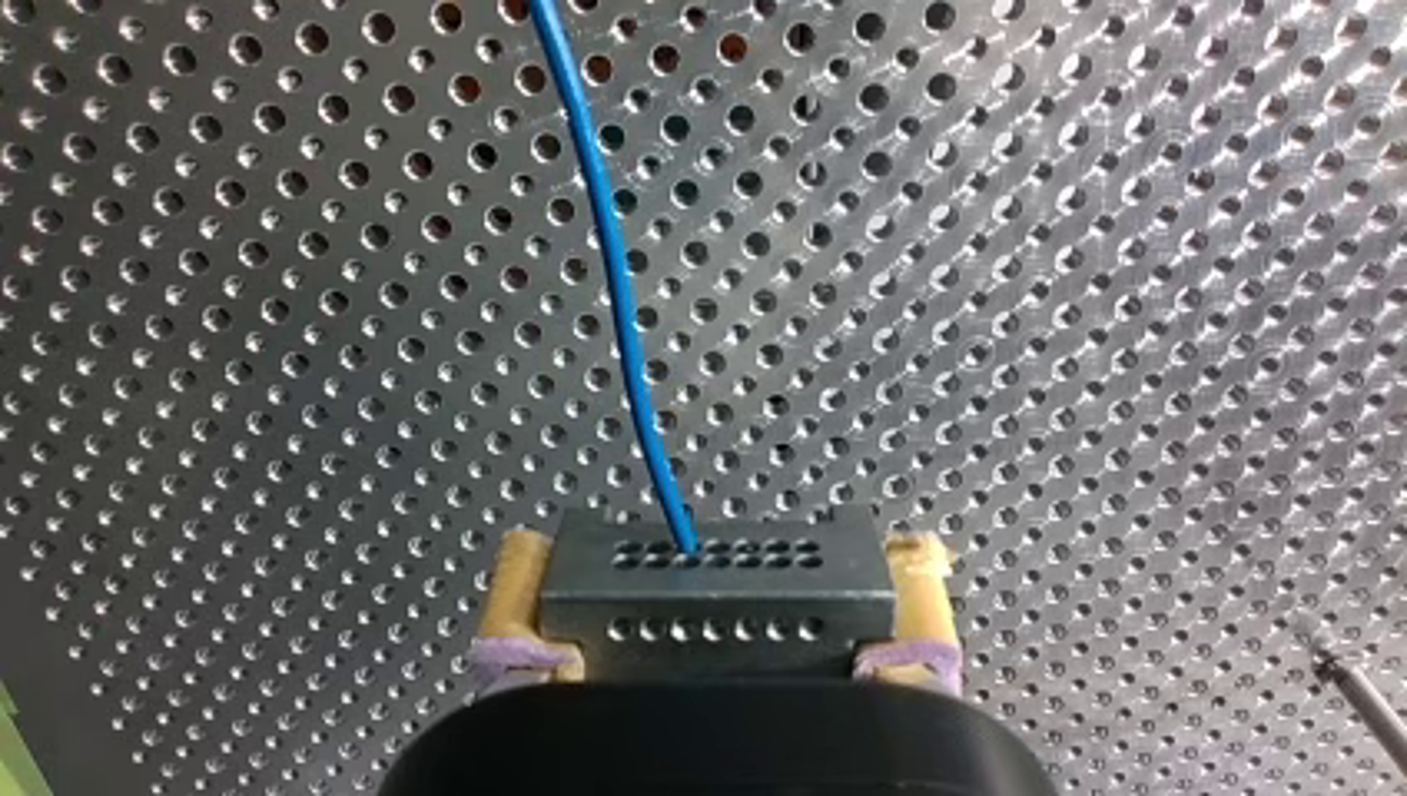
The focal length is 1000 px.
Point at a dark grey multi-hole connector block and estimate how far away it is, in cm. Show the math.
Location: (764, 605)
Edge pixels: (542, 596), (893, 591)
Size in pixels = sqrt((893 - 542)^2 + (596 - 591)^2) = 351 px
Actual size ≈ 4.0 cm
Depth = focal length * actual size / size in pixels = 1000 * 4.0 / 351 = 11.4 cm
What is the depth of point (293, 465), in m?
0.361
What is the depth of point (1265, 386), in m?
0.351
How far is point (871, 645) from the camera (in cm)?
11.4
